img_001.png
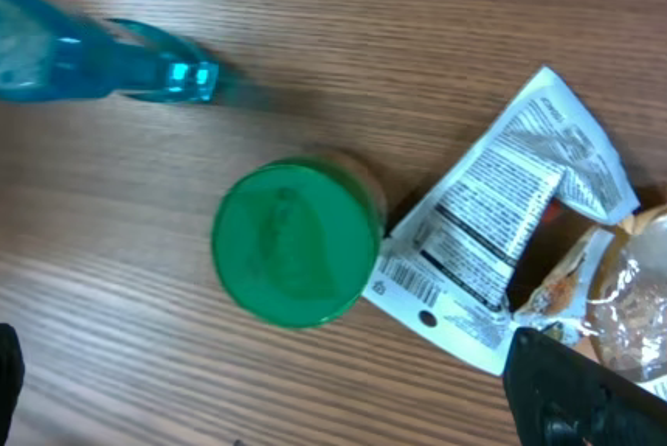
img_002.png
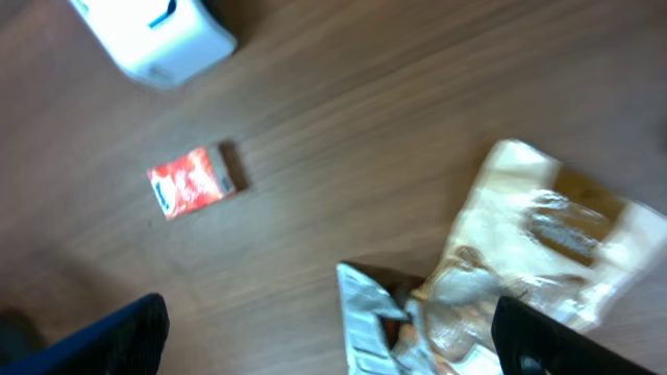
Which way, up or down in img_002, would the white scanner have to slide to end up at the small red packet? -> down
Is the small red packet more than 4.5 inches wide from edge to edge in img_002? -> No
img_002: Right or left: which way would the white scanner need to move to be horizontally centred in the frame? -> right
